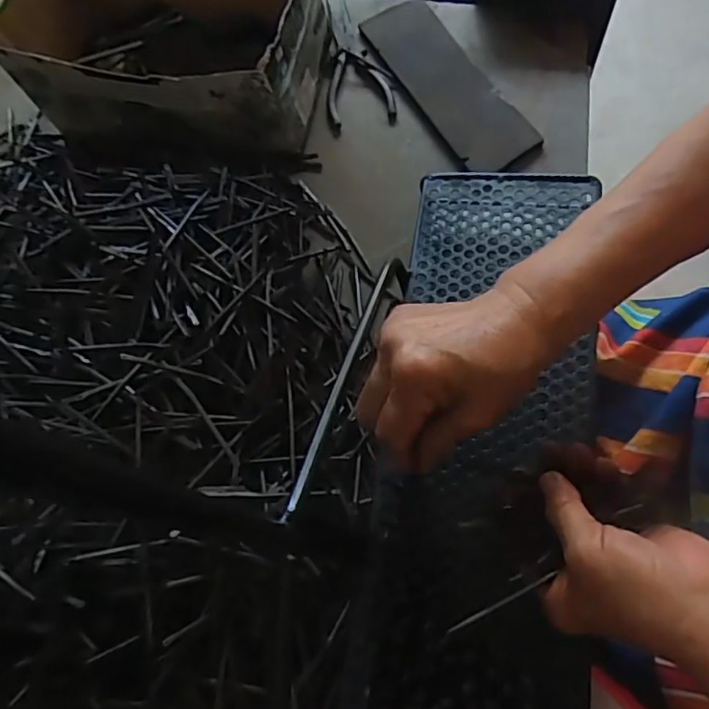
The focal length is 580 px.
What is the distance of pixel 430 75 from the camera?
0.615 meters

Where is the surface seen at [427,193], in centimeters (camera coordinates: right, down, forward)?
(6.2, -13.6, 48.2)

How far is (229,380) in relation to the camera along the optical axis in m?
0.454

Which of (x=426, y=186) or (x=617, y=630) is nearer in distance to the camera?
(x=617, y=630)

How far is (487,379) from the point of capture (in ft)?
0.960

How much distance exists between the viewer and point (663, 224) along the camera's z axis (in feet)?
0.972

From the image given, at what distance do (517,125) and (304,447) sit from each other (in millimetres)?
386

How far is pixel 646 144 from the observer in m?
1.242

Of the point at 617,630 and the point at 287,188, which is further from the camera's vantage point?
the point at 287,188

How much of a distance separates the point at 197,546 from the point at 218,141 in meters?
0.404

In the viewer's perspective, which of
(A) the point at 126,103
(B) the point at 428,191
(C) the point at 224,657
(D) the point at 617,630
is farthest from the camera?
(A) the point at 126,103

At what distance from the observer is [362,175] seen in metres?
0.596

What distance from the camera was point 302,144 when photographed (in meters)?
0.619

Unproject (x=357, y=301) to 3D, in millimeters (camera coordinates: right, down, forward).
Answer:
(5, -50, 545)

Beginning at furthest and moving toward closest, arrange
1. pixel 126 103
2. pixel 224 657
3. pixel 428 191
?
pixel 126 103
pixel 428 191
pixel 224 657

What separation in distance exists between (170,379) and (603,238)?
1.026 ft

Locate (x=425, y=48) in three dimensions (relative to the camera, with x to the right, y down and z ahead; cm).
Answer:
(8.0, -34.2, 63.7)

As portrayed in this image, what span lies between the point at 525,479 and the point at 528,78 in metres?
0.466

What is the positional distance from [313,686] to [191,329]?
26.6 cm

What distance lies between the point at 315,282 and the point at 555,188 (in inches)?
9.07

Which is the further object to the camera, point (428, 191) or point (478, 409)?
point (428, 191)

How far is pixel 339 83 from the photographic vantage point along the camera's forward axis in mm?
639

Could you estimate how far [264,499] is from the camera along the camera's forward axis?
425 millimetres
